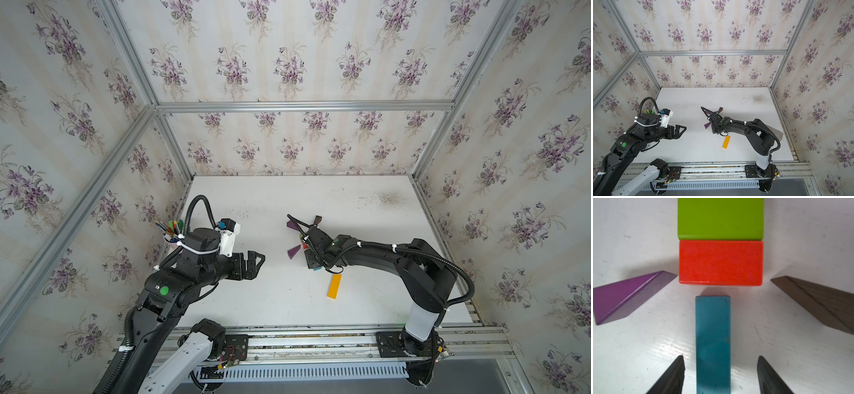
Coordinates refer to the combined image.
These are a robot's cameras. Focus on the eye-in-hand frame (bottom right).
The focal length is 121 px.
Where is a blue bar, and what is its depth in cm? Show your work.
Pixel: (713, 336)
Edges: (695, 349), (730, 349)
Size in pixels = 730 - 695 = 35 px
True size ~ 2.9 cm
Depth = focal length * true size / size in pixels = 121 * 2.9 / 35 = 10.0 cm
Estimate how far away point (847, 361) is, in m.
0.114
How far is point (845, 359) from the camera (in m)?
0.114
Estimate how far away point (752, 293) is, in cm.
11.6
